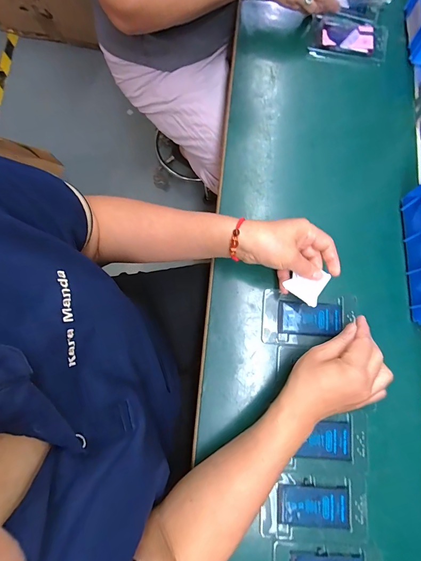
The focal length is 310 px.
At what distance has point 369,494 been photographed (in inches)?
14.77

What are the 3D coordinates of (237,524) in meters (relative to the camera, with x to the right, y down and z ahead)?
(0.030, 0.253, 0.325)

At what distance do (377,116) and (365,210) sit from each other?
166 millimetres

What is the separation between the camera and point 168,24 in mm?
512

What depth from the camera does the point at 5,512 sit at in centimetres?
18.8

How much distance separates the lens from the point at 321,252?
1.238 ft

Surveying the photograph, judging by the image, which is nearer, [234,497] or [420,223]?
[234,497]

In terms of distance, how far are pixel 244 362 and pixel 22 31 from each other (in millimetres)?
1745

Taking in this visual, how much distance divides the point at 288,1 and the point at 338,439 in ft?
2.111

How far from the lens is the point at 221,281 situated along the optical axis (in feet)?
1.445

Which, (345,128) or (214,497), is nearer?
(214,497)

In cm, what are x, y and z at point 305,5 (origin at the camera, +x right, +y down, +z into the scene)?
(15.0, -43.3, 47.3)

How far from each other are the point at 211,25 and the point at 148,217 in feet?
1.666

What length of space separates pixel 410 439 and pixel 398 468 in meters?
0.039

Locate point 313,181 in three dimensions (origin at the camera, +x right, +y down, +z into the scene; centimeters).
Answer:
(16.2, -15.4, 47.3)

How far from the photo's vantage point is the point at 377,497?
0.374 m

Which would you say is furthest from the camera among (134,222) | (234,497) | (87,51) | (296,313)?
(87,51)

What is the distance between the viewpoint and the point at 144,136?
1326 millimetres

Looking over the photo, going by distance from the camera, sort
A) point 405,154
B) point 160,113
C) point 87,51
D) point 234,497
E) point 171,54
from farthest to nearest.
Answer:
1. point 87,51
2. point 160,113
3. point 171,54
4. point 405,154
5. point 234,497

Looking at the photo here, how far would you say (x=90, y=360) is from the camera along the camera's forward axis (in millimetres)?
253

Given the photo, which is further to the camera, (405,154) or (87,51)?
(87,51)

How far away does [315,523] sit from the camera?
1.227 feet

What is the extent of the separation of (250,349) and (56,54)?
166.0 cm
